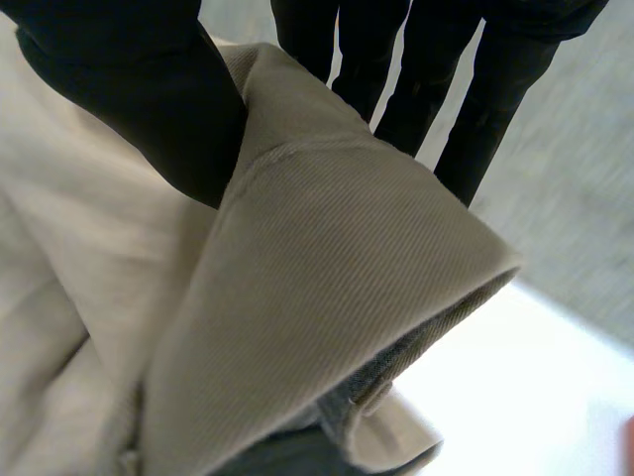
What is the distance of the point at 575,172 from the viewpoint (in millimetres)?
539

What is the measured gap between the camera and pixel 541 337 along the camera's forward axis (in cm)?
46.9

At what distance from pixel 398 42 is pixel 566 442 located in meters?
0.570

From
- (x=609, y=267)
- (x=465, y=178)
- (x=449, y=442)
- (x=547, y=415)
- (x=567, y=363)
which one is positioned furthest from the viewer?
(x=609, y=267)

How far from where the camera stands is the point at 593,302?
56.3cm

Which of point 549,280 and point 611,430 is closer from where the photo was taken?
point 611,430

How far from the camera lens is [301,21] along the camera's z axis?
119 millimetres

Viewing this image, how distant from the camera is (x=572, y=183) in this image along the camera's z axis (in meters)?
0.544

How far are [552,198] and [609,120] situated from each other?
0.119 meters

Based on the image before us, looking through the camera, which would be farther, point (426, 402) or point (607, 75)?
point (607, 75)

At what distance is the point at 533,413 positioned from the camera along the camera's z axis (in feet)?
1.104

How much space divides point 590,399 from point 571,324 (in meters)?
0.178

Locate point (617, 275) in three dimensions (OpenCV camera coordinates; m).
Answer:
(0.426, 0.056, 0.541)

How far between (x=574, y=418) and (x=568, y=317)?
0.841ft

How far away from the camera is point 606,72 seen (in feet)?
1.630

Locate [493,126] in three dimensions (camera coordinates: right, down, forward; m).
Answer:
(0.053, -0.032, 0.114)

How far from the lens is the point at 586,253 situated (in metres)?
0.554

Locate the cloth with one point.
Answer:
(326, 269)
